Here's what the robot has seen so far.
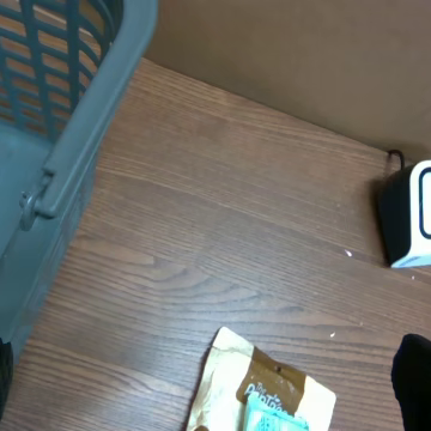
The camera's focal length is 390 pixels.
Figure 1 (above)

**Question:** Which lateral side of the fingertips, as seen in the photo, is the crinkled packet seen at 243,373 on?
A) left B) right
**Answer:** B) right

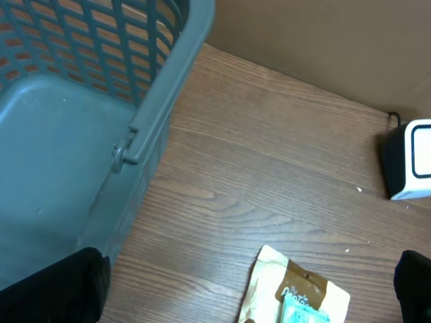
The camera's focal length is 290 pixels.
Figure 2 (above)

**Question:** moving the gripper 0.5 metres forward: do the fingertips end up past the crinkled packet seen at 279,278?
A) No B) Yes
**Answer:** B) Yes

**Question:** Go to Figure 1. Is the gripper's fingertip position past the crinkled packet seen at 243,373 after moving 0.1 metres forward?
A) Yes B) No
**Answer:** B) No

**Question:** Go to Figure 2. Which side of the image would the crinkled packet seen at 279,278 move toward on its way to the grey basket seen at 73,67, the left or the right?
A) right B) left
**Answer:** B) left

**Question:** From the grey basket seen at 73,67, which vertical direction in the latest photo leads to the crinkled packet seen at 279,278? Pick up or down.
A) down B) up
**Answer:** A) down

